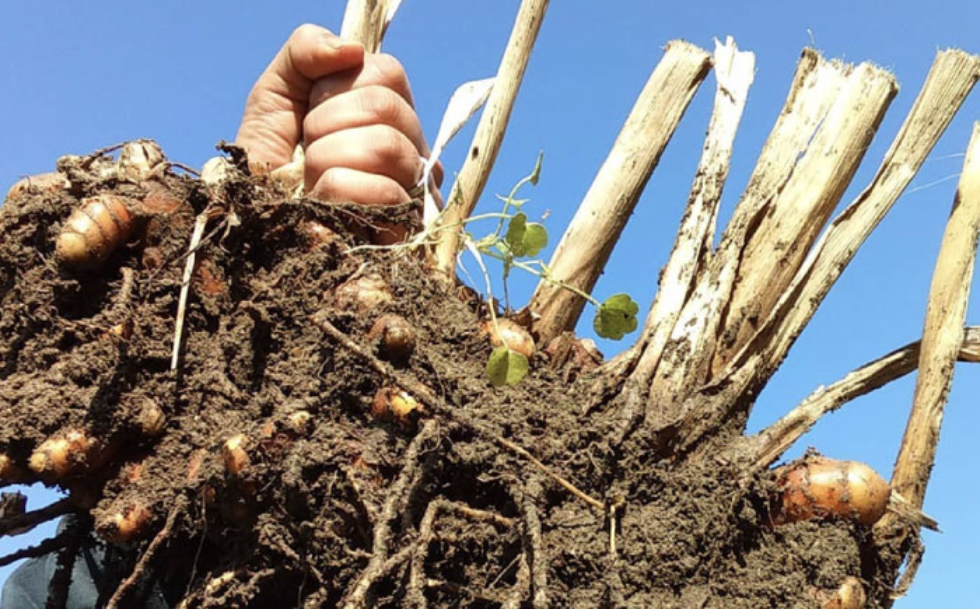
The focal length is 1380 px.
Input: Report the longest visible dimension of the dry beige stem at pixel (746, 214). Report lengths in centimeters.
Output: 17.1 centimeters
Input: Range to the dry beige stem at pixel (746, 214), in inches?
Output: 23.2 inches
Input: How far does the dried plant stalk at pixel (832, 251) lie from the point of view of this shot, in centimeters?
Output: 58.8 centimeters
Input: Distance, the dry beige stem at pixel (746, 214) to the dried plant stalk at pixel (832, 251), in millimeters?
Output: 39 millimeters
